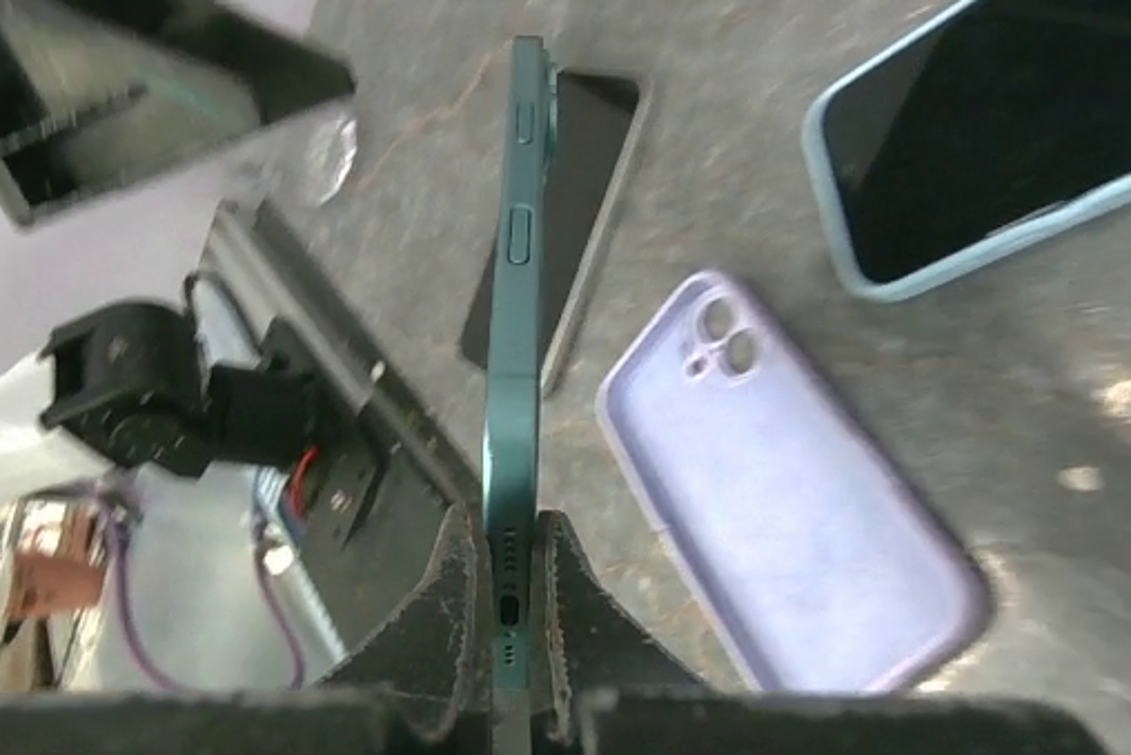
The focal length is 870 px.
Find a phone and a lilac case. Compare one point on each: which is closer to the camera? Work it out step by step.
Phone: pixel (1080, 83), depth ≈ 22.2 cm
Lilac case: pixel (833, 584), depth ≈ 27.0 cm
Depths: 22.2 < 27.0
Answer: phone
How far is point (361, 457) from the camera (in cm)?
49.3
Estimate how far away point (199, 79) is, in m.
0.256
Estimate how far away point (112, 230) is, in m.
0.751
